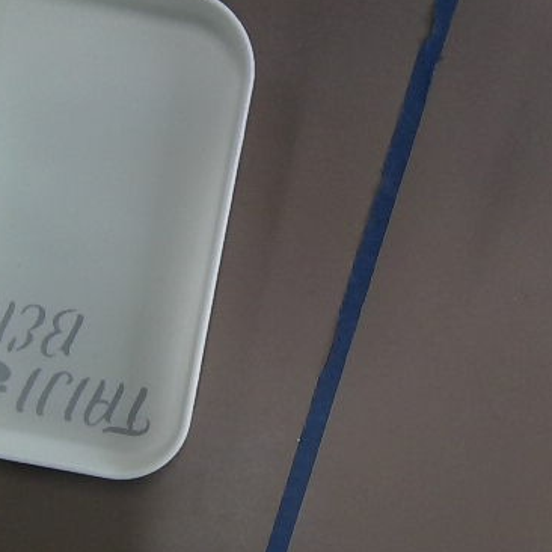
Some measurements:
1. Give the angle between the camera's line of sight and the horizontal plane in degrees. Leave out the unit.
85
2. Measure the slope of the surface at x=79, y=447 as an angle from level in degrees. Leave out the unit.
16
